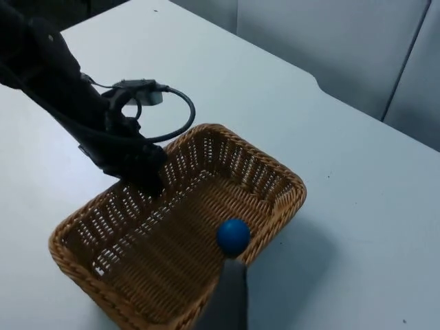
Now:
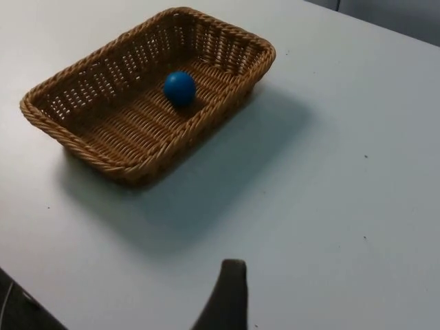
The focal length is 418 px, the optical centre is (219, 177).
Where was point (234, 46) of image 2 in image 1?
[263, 172]
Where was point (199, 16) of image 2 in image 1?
[230, 136]
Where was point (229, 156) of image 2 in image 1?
[250, 300]
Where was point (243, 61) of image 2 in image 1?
[271, 188]
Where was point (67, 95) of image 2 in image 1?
[95, 223]
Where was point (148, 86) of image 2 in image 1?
[174, 205]
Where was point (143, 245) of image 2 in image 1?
out of view
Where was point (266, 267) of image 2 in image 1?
out of view
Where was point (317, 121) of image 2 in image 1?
[342, 261]
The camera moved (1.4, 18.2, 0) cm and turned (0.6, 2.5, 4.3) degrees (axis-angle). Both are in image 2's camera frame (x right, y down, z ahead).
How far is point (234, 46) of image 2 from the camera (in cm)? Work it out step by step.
In image 1: (263, 172)
Lens distortion: small
Corrected for the turn = (263, 172) rotated by (-0.6, -2.5, -4.3) degrees = (244, 174)
Parallax in y = 174 - 46 = 128 px
Pixels from centre = 174 - 177 = -3 px
Depth = (focal length · move down - pixels from centre · move ahead) / parallax = (418 · 18.2 - (-3) · 0) / 128 = (7607.6 - 0) / 128 = 7607.6 / 128 = 59.4 cm
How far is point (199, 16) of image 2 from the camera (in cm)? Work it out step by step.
In image 1: (230, 136)
Lens distortion: small
Corrected for the turn = (230, 136) rotated by (-0.6, -2.5, -4.3) degrees = (209, 140)
Parallax in y = 140 - 16 = 124 px
Pixels from centre = 140 - 177 = -37 px
Depth = (focal length · move down - pixels from centre · move ahead) / parallax = (418 · 18.2 - (-37) · 0) / 124 = (7607.6 - 0) / 124 = 7607.6 / 124 = 61.4 cm
